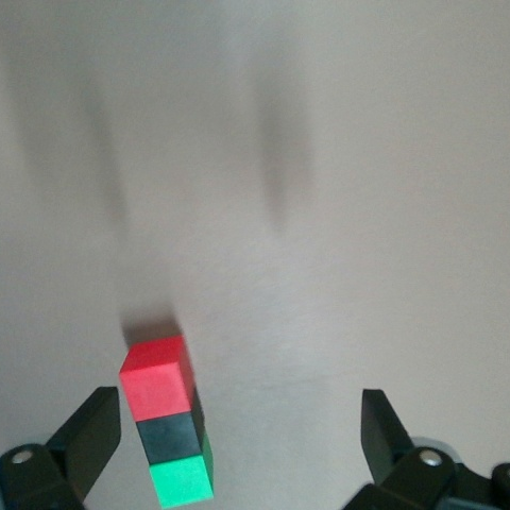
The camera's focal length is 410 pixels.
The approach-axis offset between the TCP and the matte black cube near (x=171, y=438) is 6.8 centimetres.
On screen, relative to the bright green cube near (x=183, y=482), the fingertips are higher.
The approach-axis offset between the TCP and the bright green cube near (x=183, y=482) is 7.3 centimetres.
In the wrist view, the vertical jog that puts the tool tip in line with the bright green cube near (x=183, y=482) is 7.7 centimetres down.
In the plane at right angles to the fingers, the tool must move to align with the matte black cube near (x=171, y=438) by 4.5 centimetres left and 4.7 centimetres down.
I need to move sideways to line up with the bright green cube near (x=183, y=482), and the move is 4.0 centimetres left.
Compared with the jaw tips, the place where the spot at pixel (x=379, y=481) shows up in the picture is lower.
